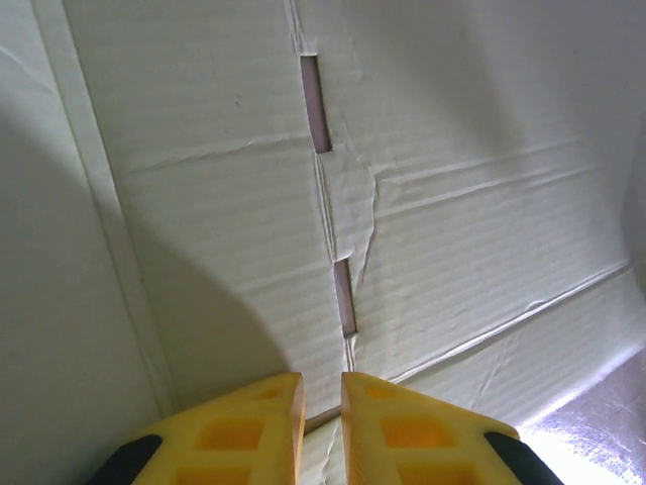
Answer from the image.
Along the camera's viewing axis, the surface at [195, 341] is 3 in out.
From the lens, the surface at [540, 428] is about 6 in away.
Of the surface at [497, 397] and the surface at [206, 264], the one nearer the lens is the surface at [206, 264].
